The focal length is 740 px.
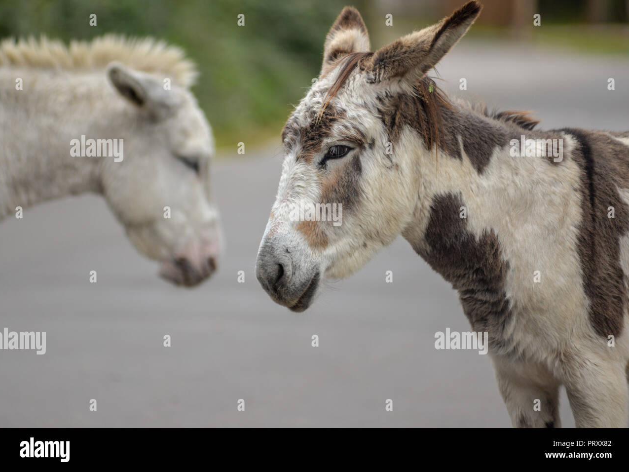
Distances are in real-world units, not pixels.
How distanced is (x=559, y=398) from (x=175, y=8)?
14.3m

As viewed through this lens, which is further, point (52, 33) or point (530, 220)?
point (52, 33)

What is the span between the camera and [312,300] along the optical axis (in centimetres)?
296

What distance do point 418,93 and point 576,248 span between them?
0.91 metres

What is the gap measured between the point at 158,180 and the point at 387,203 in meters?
2.51

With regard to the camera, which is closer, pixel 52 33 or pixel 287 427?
pixel 287 427

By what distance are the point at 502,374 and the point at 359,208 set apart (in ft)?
3.44

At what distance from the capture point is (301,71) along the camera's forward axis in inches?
766

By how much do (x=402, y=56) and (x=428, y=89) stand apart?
0.65 feet

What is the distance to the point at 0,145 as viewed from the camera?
15.3 feet

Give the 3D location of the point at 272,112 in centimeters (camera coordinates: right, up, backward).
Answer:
(-99, 293, -1742)

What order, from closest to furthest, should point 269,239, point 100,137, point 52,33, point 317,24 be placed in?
point 269,239 < point 100,137 < point 52,33 < point 317,24

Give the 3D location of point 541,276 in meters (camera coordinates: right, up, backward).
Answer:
(0.93, -0.17, -3.00)

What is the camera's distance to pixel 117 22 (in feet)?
46.4

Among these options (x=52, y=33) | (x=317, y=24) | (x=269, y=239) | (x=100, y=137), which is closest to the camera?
(x=269, y=239)

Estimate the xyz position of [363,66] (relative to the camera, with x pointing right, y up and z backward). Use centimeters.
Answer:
(20, 68, -298)

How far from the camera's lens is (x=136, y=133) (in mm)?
4990

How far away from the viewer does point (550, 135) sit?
326 centimetres

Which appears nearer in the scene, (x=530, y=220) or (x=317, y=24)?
(x=530, y=220)

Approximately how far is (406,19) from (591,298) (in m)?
42.6

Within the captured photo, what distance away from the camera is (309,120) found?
293cm

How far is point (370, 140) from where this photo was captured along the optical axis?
291 cm

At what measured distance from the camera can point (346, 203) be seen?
2924 millimetres
